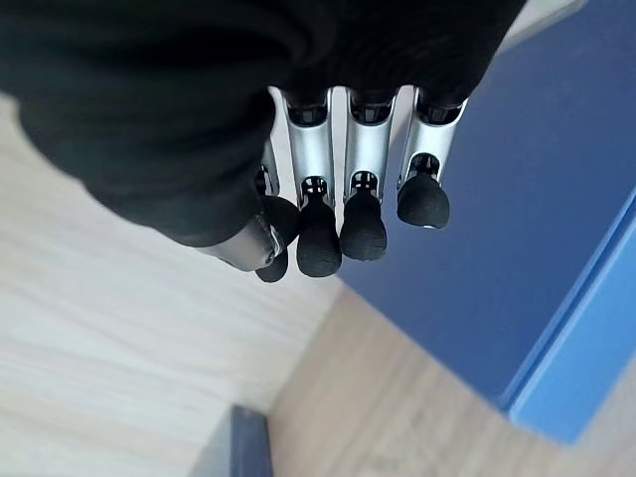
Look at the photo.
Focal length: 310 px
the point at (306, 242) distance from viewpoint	11.7 cm
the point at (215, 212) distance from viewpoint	6.5 cm
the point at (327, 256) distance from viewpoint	11.6 cm
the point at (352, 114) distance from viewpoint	12.3 cm
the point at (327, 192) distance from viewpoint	13.8 cm
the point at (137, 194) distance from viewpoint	5.4 cm
